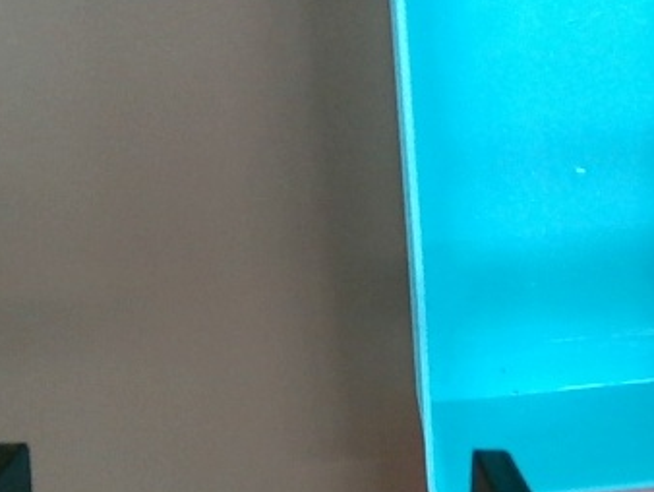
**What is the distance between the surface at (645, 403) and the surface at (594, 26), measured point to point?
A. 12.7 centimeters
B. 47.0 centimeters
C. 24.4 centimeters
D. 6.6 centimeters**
C.

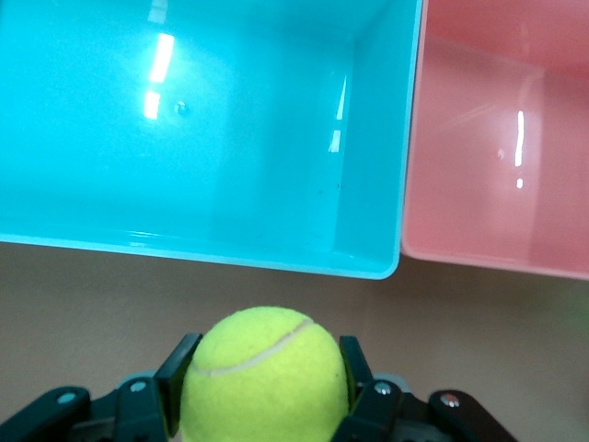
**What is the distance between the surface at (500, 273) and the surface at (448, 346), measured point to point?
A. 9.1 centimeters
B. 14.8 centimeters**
A.

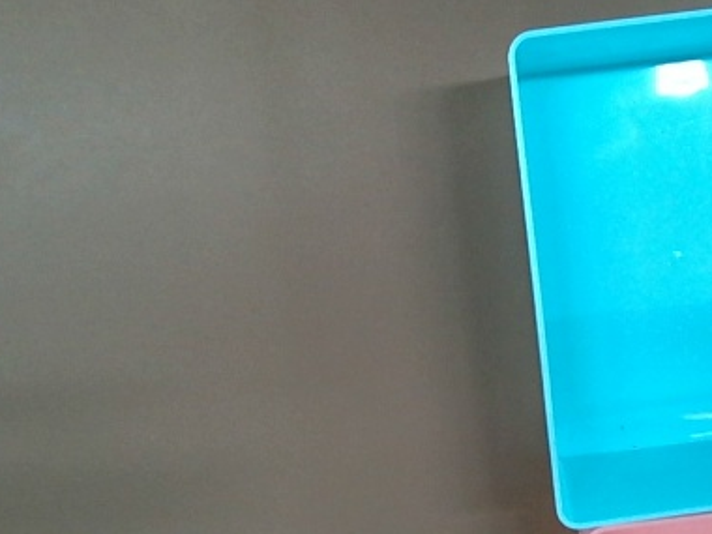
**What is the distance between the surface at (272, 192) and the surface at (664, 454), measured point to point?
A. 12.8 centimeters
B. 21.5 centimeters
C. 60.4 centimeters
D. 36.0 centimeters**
D.

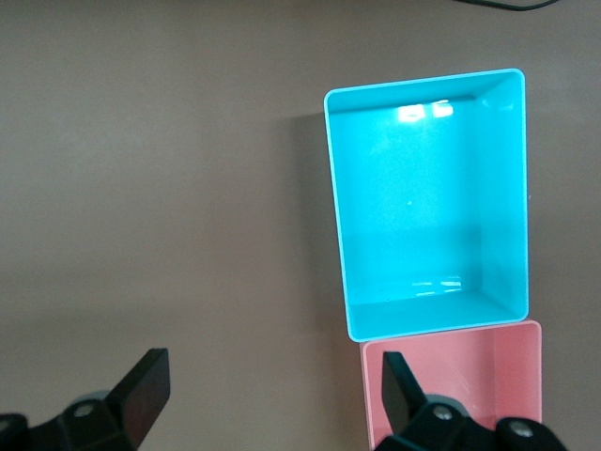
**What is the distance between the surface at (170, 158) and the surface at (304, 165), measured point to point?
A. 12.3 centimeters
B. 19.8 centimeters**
B.

